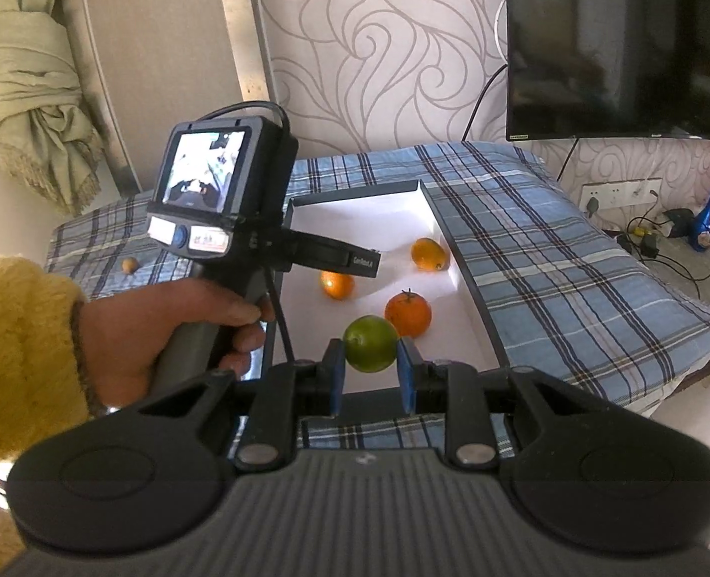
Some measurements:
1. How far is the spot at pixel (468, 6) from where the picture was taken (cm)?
54.3 centimeters or so.
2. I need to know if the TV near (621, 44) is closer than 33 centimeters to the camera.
No
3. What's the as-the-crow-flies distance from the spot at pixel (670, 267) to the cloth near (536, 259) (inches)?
The distance is about 33.0 inches.
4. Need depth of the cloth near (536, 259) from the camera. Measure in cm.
Approximately 37.4 centimeters.
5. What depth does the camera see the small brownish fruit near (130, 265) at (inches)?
Depth: 17.9 inches.
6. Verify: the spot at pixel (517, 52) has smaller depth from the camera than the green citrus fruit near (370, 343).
No
